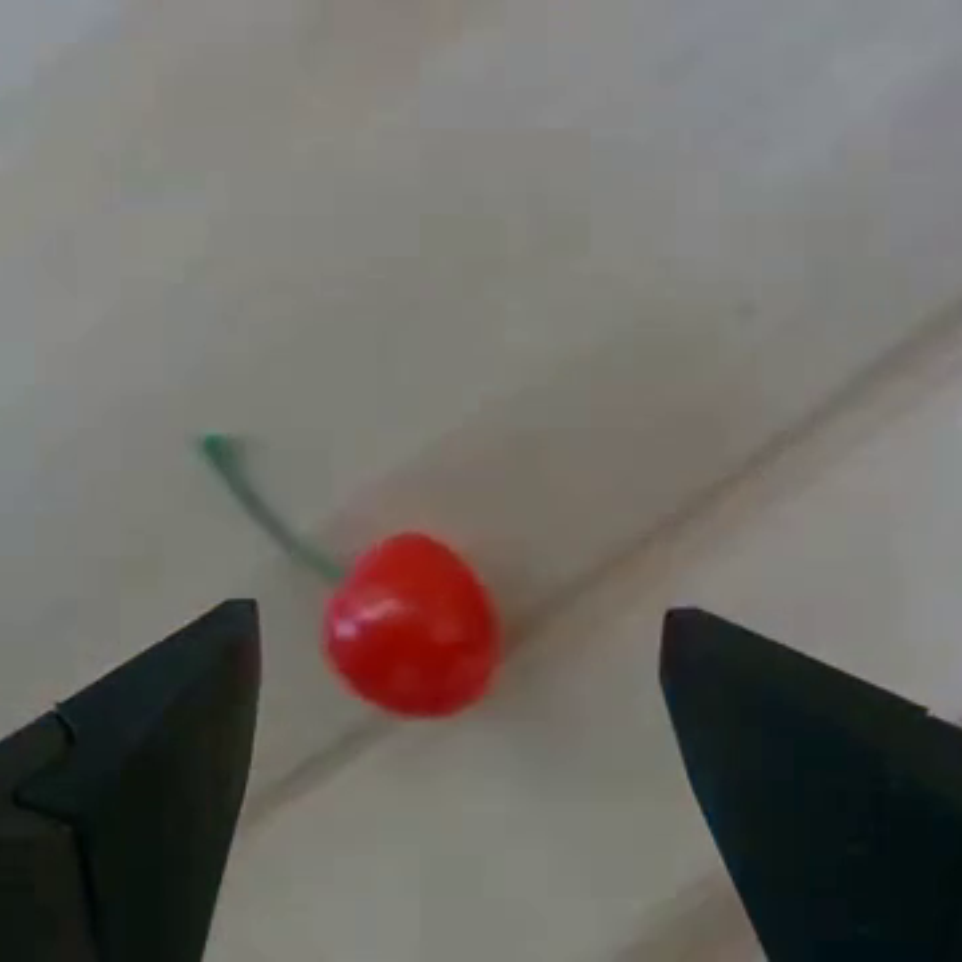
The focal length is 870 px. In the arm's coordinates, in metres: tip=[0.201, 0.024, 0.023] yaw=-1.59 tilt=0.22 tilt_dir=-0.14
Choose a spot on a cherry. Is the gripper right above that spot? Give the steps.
Cherry: at (412, 623)
Spot straight below the gripper: (459, 627)
Error right in the image ≈ -0.006 m
Error up in the image ≈ 0.000 m
Image right, in the arm's axes = (cos(yaw), sin(yaw)) = (cos(-1.59), sin(-1.59)) = (-0.019, -1.000)
Image up, in the arm's axes = (-sin(yaw), cos(yaw)) = (1.000, -0.019)
Move = error right × image right + error up × image up = -0.006 × (-0.019, -1.000) + 0.000 × (1.000, -0.019) = (0.000, 0.006) m
Goal = tip + move = (0.201, 0.024) + (0.000, 0.006) = (0.201, 0.030) m
Distance to move = √(0.000² + 0.006²) = 0.006 m
Lined up (within 0.02 m)? 0.006 < 0.02, so yes
